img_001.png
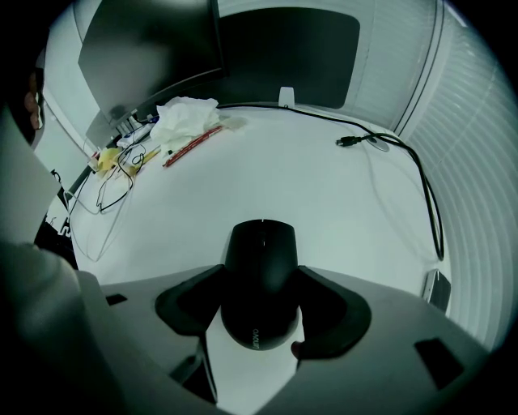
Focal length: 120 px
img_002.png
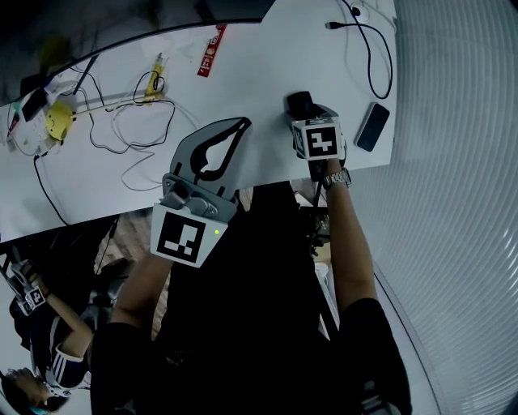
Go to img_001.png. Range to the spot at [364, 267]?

Looks like 10.3 centimeters.

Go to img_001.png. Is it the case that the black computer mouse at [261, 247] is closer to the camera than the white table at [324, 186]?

Yes.

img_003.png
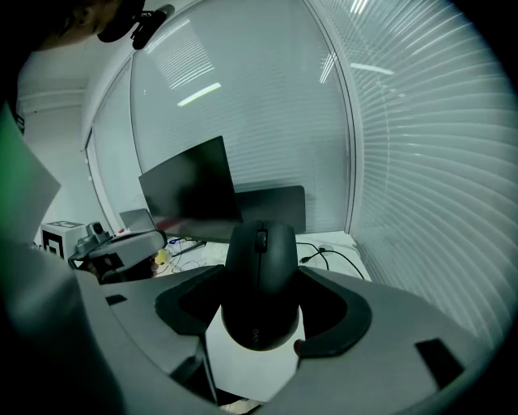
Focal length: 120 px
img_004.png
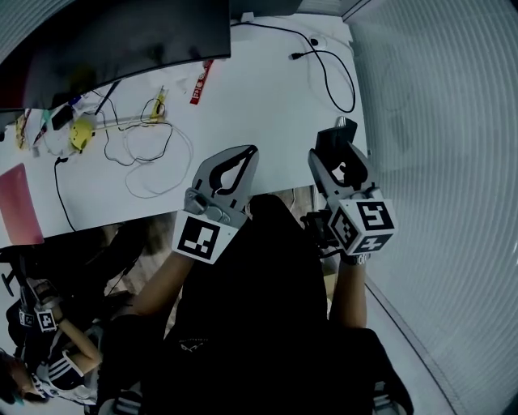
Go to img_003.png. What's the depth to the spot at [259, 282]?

That's 8.6 centimeters.

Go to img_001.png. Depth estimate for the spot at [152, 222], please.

About 15.3 centimeters.

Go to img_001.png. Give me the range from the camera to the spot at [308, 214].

Looks like 13.7 centimeters.

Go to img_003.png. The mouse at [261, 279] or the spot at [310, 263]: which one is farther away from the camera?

The spot at [310, 263] is further away.

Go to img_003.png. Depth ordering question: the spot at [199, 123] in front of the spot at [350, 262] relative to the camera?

No.

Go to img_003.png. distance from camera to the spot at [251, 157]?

Depth: 50.9 centimeters.

